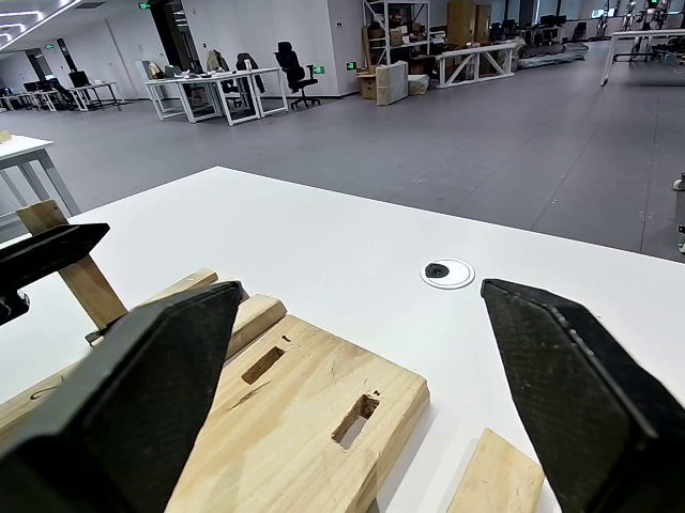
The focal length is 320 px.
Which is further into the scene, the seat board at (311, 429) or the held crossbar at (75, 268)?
the held crossbar
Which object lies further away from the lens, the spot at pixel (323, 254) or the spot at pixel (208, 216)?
the spot at pixel (208, 216)
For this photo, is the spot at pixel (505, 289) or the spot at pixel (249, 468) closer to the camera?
the spot at pixel (505, 289)
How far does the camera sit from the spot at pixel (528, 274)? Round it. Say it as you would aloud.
fourteen inches
